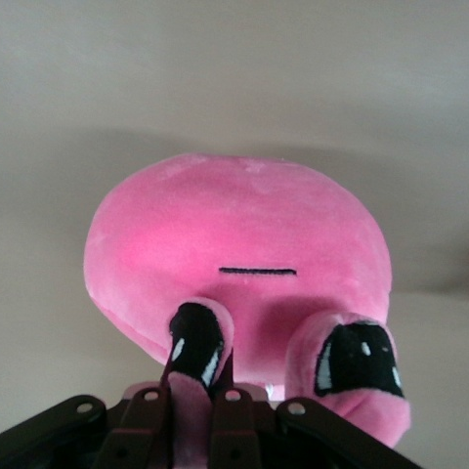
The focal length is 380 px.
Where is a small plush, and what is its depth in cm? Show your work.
Location: (253, 258)
Endpoints: (112, 323), (389, 287)
Span in the image = √((389 − 112)² + (323 − 287)²) = 279 px
Real span ≈ 15.0 cm
Distance from the camera = focal length × real span / span in the image = 380 × 15.0 / 279 = 20.4 cm
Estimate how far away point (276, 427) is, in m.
0.110
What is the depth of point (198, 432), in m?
0.114
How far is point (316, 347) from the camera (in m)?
0.157
